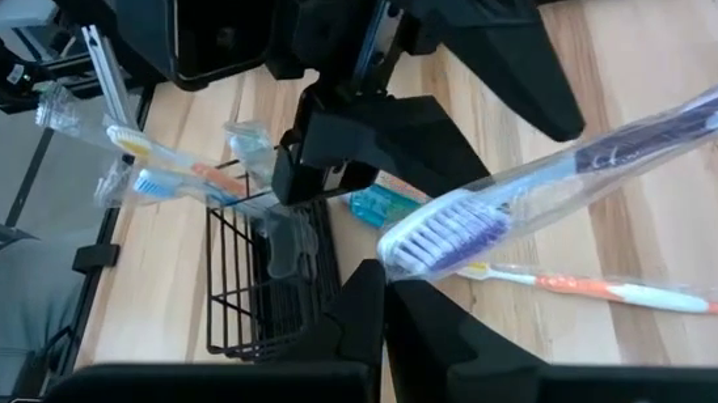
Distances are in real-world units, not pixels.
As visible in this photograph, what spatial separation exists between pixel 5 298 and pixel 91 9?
23.23 inches

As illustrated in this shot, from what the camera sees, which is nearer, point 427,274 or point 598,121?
point 427,274

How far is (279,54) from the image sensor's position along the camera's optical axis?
161 mm

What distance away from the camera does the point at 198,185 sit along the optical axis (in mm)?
292

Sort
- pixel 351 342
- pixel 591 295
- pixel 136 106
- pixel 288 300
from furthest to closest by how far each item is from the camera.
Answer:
pixel 136 106 > pixel 288 300 > pixel 591 295 > pixel 351 342

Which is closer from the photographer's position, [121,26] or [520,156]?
[121,26]

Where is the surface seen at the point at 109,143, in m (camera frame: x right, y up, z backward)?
(-0.169, 0.040, -0.280)

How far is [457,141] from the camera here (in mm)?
162

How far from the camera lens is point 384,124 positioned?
0.158 meters

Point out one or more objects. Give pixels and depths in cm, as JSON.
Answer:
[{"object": "wrapped toothbrush", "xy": [552, 182], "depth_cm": 11.5}]

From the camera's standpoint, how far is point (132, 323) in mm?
422

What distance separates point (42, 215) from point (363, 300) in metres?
2.153

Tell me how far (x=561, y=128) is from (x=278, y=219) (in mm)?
249

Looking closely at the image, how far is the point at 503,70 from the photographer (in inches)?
4.37

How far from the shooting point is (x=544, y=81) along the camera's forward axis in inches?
4.42

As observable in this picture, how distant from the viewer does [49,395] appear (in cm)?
3.3

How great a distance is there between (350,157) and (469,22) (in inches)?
2.69

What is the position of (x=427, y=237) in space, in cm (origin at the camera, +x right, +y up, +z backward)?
(1.7, -0.9, -10.7)
